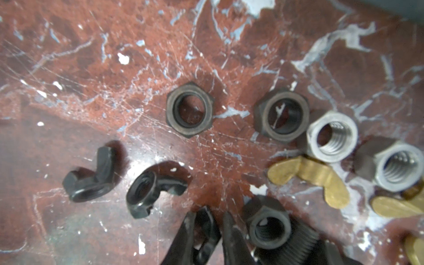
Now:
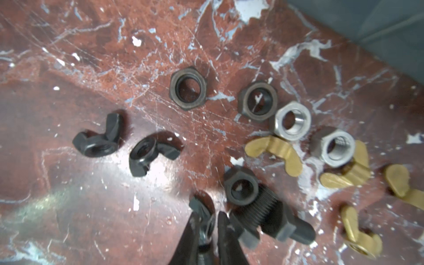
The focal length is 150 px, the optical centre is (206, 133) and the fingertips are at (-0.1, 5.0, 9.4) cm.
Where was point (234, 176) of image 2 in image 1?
[258, 213]
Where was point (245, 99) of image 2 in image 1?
[264, 115]
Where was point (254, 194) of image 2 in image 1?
[285, 234]
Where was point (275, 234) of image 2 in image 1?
out of view
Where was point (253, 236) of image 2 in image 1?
out of view
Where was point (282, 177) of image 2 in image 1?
[319, 205]
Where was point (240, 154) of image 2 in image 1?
[262, 181]
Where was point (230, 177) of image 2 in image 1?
[253, 215]
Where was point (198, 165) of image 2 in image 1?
[210, 197]
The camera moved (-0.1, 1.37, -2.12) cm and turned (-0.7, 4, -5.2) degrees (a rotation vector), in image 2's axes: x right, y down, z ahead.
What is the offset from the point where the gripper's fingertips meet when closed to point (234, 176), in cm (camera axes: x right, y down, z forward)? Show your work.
Same point in image 1: (258, 213)
Lens distortion: small
With the camera's turn undone = (258, 213) rotated by (0.7, -4, 5.2) degrees = (239, 213)
Shift in y = 213 − 176 = 37 px
Pixels from centre = 213 − 133 = 80 px
Depth = (focal length × move down − pixels from centre × move ahead) / shift = (150 × 1.37 − 80 × (-2.12)) / 37 = (205.5 − (-169.6)) / 37 = 375.1 / 37 = 10.1 cm
Right of the camera = (x − centre x) × depth / focal length = (234 − 206) × 10.1 / 150 = 1.9 cm
Down from the camera = (y − centre y) × depth / focal length = (176 − 133) × 10.1 / 150 = 2.9 cm
From the fingertips = (right, down, depth) − fingertips = (1.9, 2.9, 10.1) − (-0.1, 5.0, 9.4) = (2.0, -2.1, 0.7) cm
Between the fingers? no
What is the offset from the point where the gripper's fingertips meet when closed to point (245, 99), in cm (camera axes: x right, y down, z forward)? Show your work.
Same point in image 1: (264, 115)
Lens distortion: small
With the camera's turn undone = (264, 115) rotated by (0.7, -4, 5.2) degrees = (254, 118)
Shift in y = 118 − 99 = 19 px
Pixels from centre = 118 − 133 = -15 px
Depth = (focal length × move down − pixels from centre × move ahead) / shift = (150 × 1.37 − (-15) × (-2.12)) / 19 = (205.5 − 31.8) / 19 = 173.7 / 19 = 9.1 cm
Right of the camera = (x − centre x) × depth / focal length = (245 − 206) × 9.1 / 150 = 2.4 cm
Down from the camera = (y − centre y) × depth / focal length = (99 − 133) × 9.1 / 150 = -2.1 cm
From the fingertips = (right, down, depth) − fingertips = (2.4, -2.1, 9.1) − (-0.1, 5.0, 9.4) = (2.5, -7.1, -0.3) cm
Between the fingers? no
